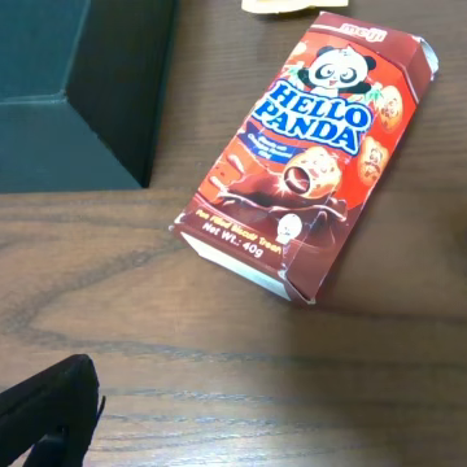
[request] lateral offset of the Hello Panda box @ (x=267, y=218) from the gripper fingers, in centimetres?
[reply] left: 1.2 cm
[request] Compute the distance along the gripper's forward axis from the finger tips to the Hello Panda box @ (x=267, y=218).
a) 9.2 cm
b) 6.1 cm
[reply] a)
